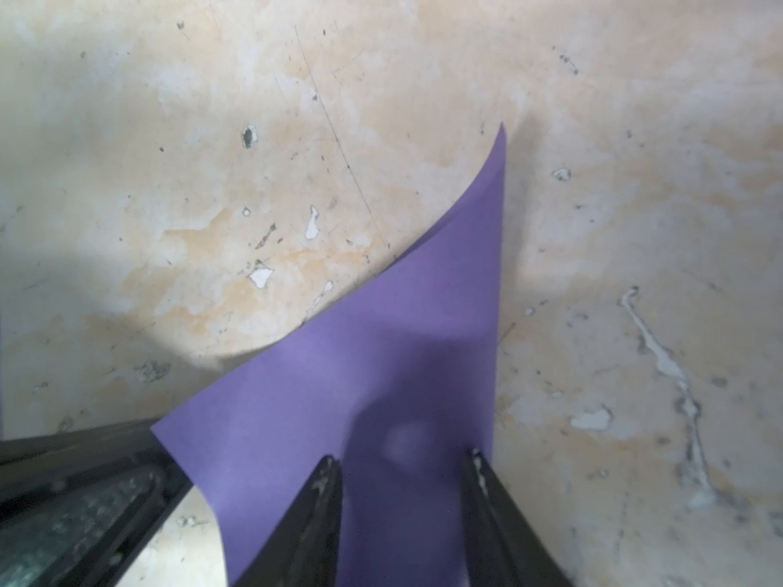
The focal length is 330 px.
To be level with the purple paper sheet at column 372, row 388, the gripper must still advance 14 mm.
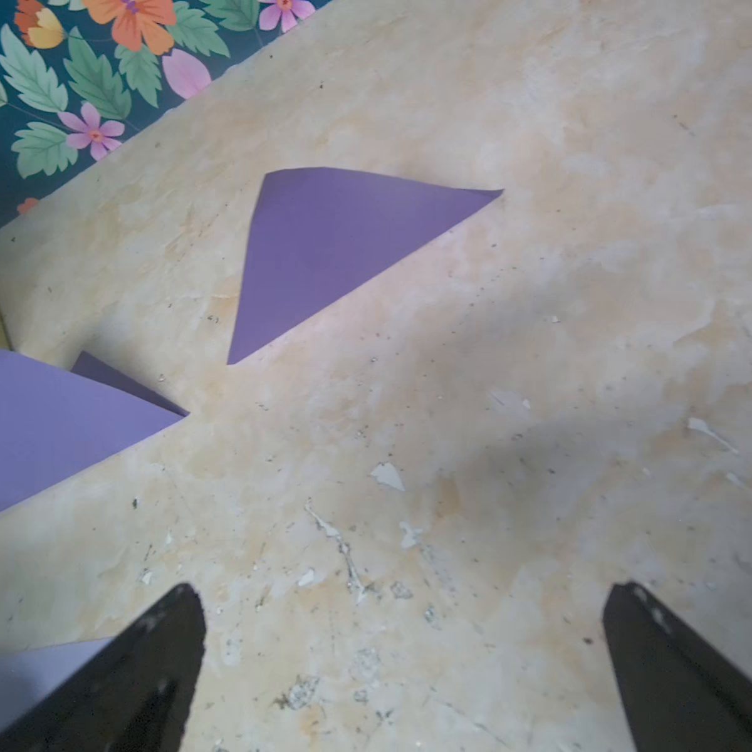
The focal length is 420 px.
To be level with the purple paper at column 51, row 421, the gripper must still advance 172 mm.
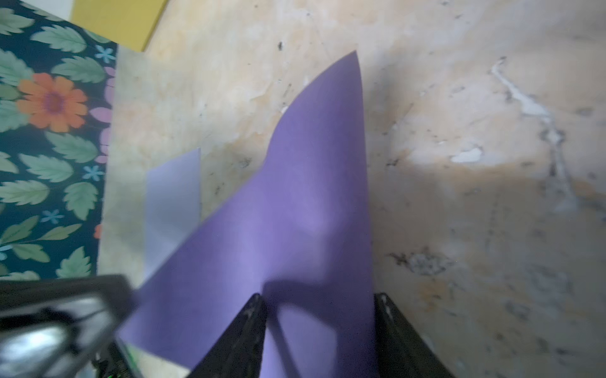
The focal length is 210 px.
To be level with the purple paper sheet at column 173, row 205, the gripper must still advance 140 mm.
